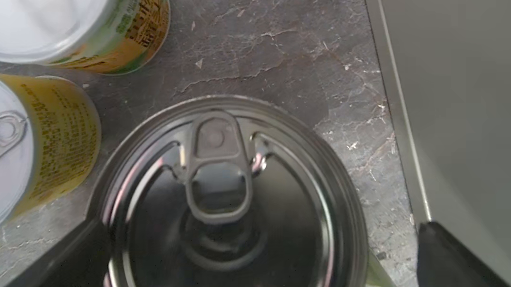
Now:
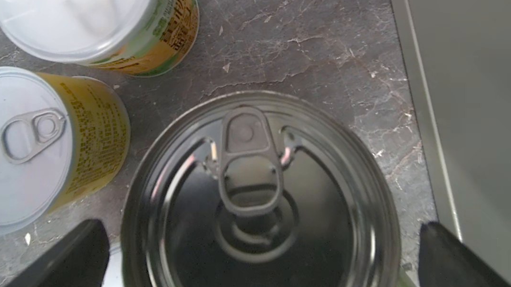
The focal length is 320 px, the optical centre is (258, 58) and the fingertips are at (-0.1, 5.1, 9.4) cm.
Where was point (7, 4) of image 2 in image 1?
out of view
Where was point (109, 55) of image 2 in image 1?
[68, 54]
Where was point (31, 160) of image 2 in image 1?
out of view
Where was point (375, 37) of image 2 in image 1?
[349, 29]
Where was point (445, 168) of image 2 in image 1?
[417, 160]
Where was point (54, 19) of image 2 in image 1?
[6, 17]
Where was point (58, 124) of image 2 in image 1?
[18, 127]
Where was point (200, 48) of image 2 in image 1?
[172, 44]
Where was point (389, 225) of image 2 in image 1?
[357, 229]
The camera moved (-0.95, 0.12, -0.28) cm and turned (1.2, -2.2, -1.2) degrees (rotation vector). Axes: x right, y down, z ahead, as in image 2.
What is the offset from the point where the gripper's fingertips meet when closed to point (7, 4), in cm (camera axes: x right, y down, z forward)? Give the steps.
In image 1: out of view, so can't triangulate
Depth by eye ~ 13.7 cm
Right of the camera = (x - centre x) * depth / focal length = (7 - 258) * 13.7 / 320 = -10.7 cm
Down from the camera = (y - centre y) * depth / focal length = (4 - 58) * 13.7 / 320 = -2.3 cm
From the fingertips = (right, down, depth) - fingertips = (-10.7, -2.3, 13.7) - (-0.1, 5.1, 9.4) = (-10.6, -7.4, 4.3) cm
If I closed now, would that point be between the fingertips? no
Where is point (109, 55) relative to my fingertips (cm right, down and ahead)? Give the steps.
In image 1: (68, 54)
Lens distortion: small
With the camera's turn undone = (68, 54) rotated by (-1.2, 2.2, 1.2) degrees = (84, 57)
Disparity in x = 84 - 109 = -25 px
Pixels from centre = 84 - 258 = -174 px
Depth = (focal length * move right - pixels from centre * move ahead) / disparity = (320 * (-0.95) - (-174) * (-0.28)) / (-25) = (-304 - 48.72) / (-25) = -352.72 / (-25) = 14.1 cm
Right of the camera = (x - centre x) * depth / focal length = (109 - 258) * 14.1 / 320 = -6.6 cm
Down from the camera = (y - centre y) * depth / focal length = (55 - 58) * 14.1 / 320 = -0.1 cm
From the fingertips = (right, down, depth) - fingertips = (-6.6, -0.1, 14.1) - (-0.1, 5.1, 9.4) = (-6.5, -5.2, 4.7) cm
If I closed now, would that point be between the fingertips? no
